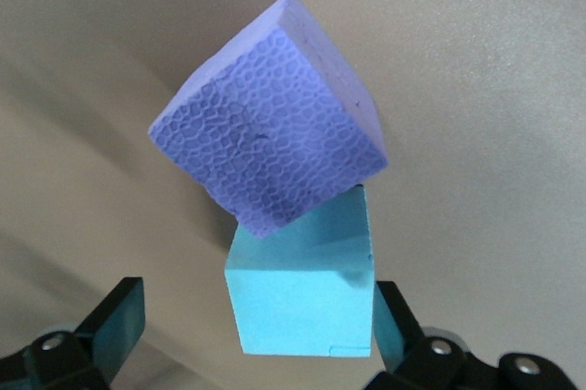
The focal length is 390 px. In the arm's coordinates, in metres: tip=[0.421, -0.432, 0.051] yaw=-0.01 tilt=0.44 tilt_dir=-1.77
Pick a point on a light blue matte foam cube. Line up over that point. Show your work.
Light blue matte foam cube: pixel (300, 283)
Going straight down, the gripper lands at: (260, 298)
Gap right in the image ≈ 0.017 m
Gap up in the image ≈ 0.009 m
Image right, in the arm's axes = (cos(yaw), sin(yaw)) = (cos(-0.01), sin(-0.01)) = (1.000, -0.010)
Image up, in the arm's axes = (-sin(yaw), cos(yaw)) = (0.010, 1.000)
Move = gap right × image right + gap up × image up = 0.017 × (1.000, -0.010) + 0.009 × (0.010, 1.000) = (0.017, 0.009) m
New position = tip + move = (0.421, -0.432) + (0.017, 0.009) = (0.438, -0.423) m
Distance to move = √(0.017² + 0.009²) = 0.019 m
Lined up before the move (within 0.02 m)? 0.019 < 0.02, so yes
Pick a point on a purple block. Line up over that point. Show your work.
Purple block: pixel (271, 125)
Going straight down, the gripper lands at: (260, 298)
Gap right in the image ≈ 0.008 m
Gap up in the image ≈ 0.082 m
Image right, in the arm's axes = (cos(yaw), sin(yaw)) = (cos(-0.01), sin(-0.01)) = (1.000, -0.010)
Image up, in the arm's axes = (-sin(yaw), cos(yaw)) = (0.010, 1.000)
Move = gap right × image right + gap up × image up = 0.008 × (1.000, -0.010) + 0.082 × (0.010, 1.000) = (0.009, 0.082) m
New position = tip + move = (0.421, -0.432) + (0.009, 0.082) = (0.430, -0.350) m
Distance to move = √(0.009² + 0.082²) = 0.082 m
Lined up before the move (within 0.02 m)? 0.082 ≥ 0.02, so no
